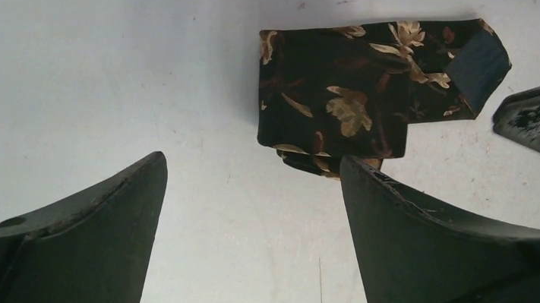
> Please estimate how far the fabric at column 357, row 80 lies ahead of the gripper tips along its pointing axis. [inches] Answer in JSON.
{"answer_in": 1.7}
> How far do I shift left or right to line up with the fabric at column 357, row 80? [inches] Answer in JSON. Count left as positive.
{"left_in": -2.2}
